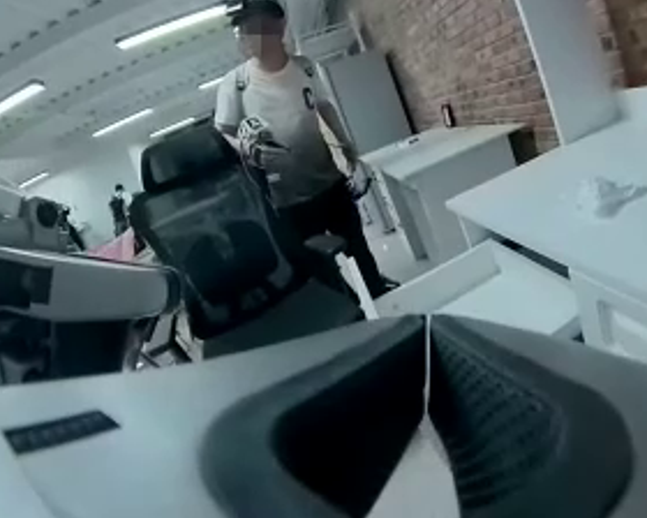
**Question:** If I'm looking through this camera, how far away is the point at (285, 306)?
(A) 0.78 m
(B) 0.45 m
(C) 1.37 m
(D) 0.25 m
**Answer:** (C) 1.37 m

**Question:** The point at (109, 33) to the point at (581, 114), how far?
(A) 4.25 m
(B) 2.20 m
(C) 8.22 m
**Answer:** (A) 4.25 m

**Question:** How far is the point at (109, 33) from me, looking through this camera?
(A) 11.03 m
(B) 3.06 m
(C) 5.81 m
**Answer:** (B) 3.06 m

